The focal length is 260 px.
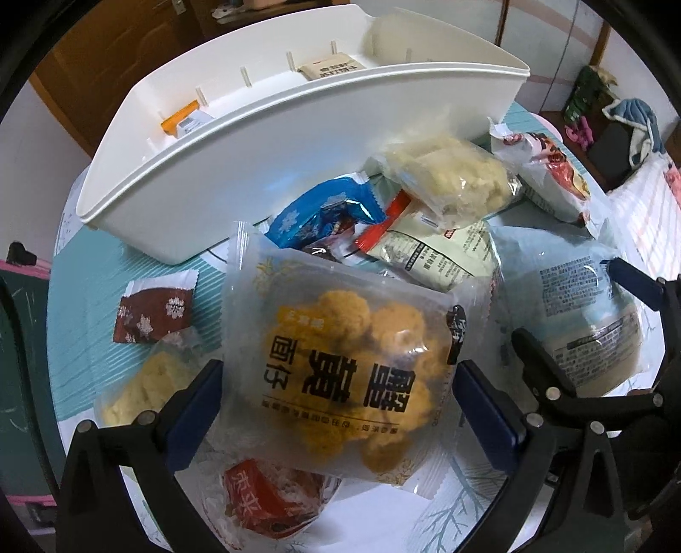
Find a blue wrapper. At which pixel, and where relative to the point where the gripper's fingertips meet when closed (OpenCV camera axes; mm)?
[324, 212], offset (-7, -73, -1)

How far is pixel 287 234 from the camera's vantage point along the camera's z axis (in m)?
0.134

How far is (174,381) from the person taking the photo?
11.4 cm

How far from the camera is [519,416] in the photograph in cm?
6.0

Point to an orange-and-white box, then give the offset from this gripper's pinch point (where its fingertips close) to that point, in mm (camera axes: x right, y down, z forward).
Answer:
[182,123], offset (-165, -210, 69)

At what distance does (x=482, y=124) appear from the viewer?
146mm

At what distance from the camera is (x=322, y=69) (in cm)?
21.8

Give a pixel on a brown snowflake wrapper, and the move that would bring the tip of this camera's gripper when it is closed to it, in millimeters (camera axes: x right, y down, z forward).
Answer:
[153,314], offset (-119, -18, 8)

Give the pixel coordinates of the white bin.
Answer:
[298, 139]

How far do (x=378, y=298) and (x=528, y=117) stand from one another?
1.033ft

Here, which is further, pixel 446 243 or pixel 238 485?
pixel 446 243

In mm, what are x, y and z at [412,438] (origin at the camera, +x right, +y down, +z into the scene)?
(28, 58, 86)

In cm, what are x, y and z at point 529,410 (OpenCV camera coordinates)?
(11.1, 7.1, 10.9)

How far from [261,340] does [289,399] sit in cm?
2.3

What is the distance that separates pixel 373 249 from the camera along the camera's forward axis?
145 millimetres

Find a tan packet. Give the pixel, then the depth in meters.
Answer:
(331,68), 0.216 meters

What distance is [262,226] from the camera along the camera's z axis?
16.4 centimetres

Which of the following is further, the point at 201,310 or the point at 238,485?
the point at 201,310

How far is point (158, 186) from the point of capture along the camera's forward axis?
9.6cm

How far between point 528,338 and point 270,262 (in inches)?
5.00

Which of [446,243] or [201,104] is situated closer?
[446,243]

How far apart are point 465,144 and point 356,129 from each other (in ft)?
0.247
